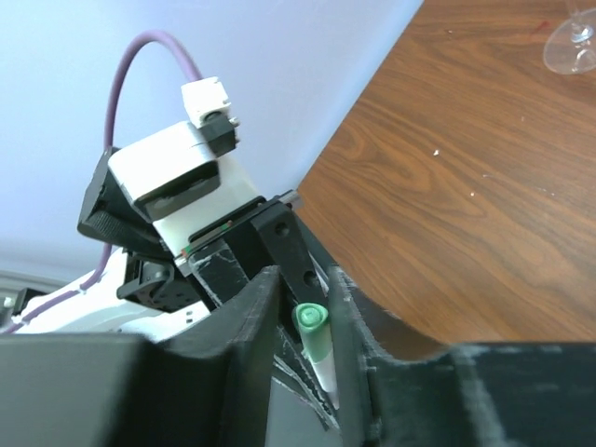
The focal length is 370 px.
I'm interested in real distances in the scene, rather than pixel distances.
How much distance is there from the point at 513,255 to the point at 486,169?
0.371 feet

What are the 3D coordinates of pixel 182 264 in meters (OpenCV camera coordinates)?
(-0.067, 0.019, 0.199)

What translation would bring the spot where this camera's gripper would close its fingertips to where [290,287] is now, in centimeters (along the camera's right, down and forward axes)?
(-0.7, 1.3, 4.9)

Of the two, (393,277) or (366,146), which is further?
(366,146)

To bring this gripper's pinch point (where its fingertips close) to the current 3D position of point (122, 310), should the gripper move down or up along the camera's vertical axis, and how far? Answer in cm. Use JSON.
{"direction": "down", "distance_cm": 5.8}

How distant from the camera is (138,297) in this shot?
1.032ft

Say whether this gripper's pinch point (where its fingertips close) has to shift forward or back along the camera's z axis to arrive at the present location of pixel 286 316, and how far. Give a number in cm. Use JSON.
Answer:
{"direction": "forward", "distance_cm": 5.0}

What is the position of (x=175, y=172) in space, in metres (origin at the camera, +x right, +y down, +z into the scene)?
(-0.056, -0.024, 0.158)

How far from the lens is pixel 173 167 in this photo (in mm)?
158

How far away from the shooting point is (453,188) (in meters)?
0.466

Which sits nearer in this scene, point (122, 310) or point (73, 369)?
point (73, 369)

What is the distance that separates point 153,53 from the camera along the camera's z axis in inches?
20.51

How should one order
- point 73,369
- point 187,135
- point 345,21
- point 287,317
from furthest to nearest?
point 345,21
point 287,317
point 187,135
point 73,369

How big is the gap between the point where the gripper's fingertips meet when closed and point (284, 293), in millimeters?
56

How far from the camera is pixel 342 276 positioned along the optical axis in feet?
0.423

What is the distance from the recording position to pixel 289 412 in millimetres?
544

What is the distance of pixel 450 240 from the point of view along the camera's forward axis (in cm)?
44.9

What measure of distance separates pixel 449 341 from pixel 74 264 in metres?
0.623

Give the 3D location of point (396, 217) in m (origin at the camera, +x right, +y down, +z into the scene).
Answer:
(0.128, -0.017, 0.519)

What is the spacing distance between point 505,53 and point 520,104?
86 millimetres

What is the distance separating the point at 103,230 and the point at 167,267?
6.6 cm

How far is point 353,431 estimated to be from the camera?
0.074 m

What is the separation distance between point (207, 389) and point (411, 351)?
3.8 centimetres

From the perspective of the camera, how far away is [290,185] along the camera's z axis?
743mm

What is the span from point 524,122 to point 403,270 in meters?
0.228

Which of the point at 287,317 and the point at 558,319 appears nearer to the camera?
the point at 287,317

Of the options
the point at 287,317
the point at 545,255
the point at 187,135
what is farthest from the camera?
the point at 545,255
